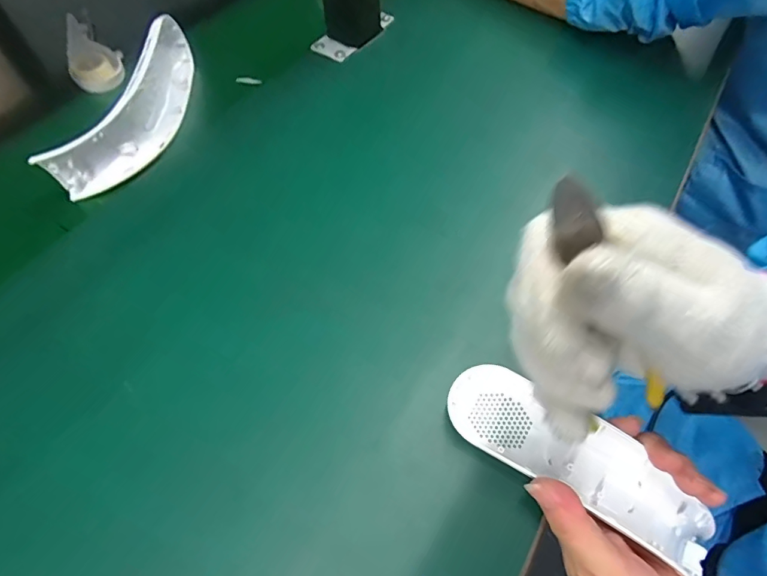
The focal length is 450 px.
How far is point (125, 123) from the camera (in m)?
0.367
